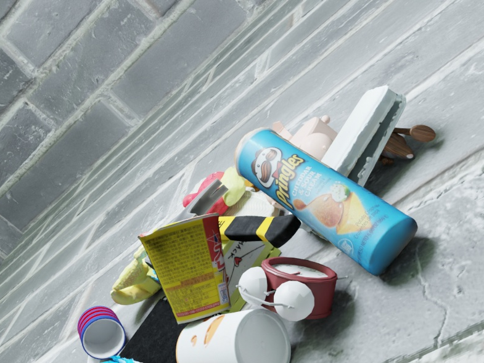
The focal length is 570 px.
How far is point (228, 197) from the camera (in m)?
0.920
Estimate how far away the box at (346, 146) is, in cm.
72.8
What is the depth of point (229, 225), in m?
0.741
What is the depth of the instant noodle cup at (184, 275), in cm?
66.8
